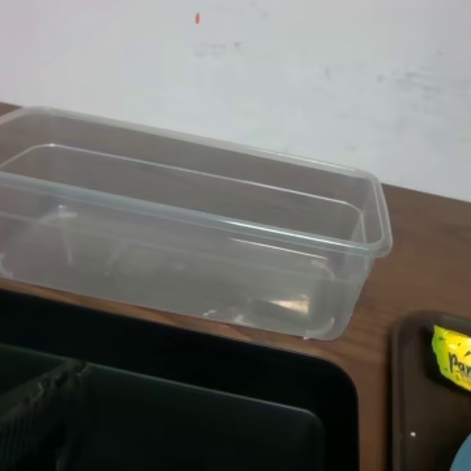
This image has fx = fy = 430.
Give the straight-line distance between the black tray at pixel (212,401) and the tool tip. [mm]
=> 194 millimetres.
